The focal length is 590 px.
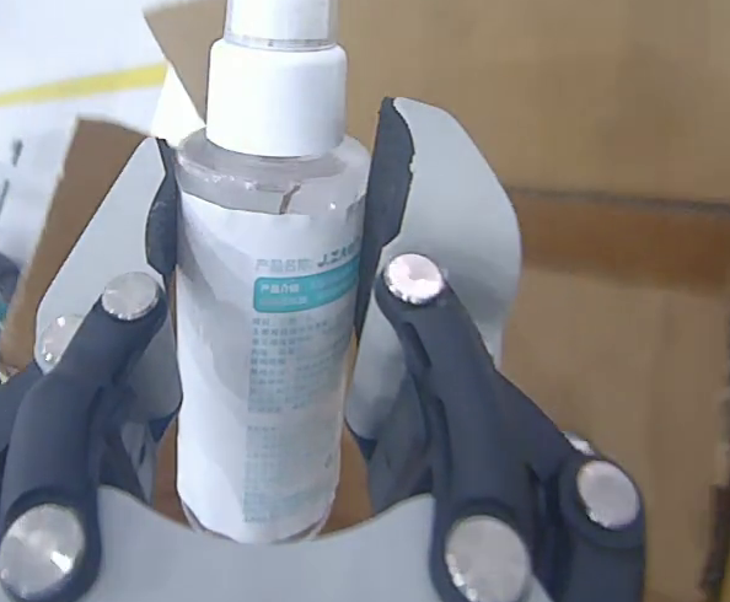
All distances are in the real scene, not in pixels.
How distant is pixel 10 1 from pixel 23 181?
5.170 feet

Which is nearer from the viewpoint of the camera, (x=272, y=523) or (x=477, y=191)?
(x=477, y=191)

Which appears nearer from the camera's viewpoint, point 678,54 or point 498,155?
point 678,54

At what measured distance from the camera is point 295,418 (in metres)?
0.13

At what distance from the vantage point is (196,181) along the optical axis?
10.5 centimetres

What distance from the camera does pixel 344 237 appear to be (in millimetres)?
112

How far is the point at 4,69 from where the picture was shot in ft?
9.39

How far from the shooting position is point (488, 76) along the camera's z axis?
0.23 m

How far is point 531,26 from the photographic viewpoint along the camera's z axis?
201 millimetres

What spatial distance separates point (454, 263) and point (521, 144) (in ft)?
0.54

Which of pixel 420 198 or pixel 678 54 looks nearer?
pixel 420 198

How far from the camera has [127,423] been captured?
0.08m

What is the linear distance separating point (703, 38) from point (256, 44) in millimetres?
150

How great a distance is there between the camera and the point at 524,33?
0.20 metres

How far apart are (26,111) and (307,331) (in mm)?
3062

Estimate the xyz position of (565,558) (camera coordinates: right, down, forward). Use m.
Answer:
(0.021, 0.028, 0.074)

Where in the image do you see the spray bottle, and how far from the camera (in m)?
(275,81), 0.100 m

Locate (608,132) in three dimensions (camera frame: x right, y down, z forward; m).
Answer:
(0.089, -0.061, 0.221)
